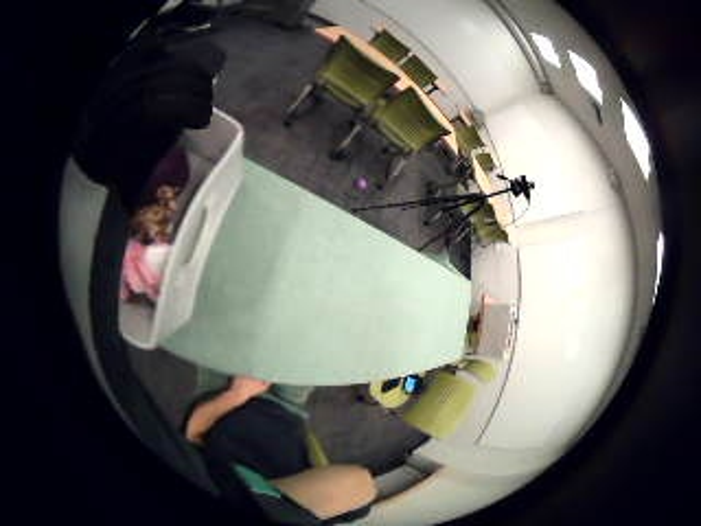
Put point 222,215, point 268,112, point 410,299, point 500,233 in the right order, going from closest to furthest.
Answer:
point 222,215
point 410,299
point 268,112
point 500,233

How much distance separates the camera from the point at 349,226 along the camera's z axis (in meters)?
0.448

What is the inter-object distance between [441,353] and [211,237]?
36.71 inches

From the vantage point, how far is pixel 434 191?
2154 mm

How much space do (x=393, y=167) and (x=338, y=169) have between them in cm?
76.3

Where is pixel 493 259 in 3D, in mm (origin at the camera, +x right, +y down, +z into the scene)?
(2396, 115, 2332)

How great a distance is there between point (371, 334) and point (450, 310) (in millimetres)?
490

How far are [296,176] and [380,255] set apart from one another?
99.3 cm

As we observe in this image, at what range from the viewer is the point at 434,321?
0.626 metres

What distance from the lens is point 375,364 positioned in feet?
1.452

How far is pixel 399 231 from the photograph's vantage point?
167.8 centimetres

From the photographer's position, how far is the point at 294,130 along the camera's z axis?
1.125m

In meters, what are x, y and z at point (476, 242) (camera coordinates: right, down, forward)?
(2.292, -0.208, 2.703)

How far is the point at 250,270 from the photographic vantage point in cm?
30.3

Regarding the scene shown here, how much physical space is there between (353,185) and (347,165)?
0.658 ft

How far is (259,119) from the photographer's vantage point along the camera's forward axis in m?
0.952

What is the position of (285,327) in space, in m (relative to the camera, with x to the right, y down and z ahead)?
(-0.154, 0.164, 0.326)

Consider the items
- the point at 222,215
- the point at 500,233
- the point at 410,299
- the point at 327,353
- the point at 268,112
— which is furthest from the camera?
the point at 500,233

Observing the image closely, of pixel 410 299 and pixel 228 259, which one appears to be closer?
pixel 228 259

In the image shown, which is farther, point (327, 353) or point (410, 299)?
point (410, 299)

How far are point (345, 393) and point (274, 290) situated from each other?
1464 mm

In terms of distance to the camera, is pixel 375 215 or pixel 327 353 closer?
pixel 327 353

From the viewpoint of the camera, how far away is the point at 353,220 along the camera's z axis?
1.499ft
